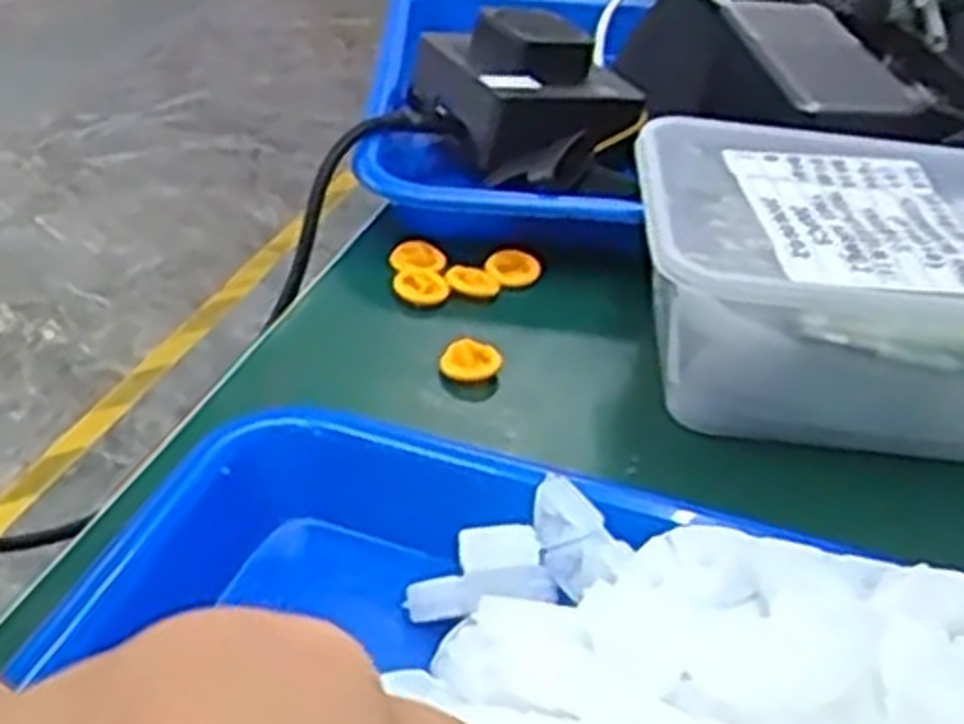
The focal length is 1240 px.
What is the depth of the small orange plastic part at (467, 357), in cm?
40.9
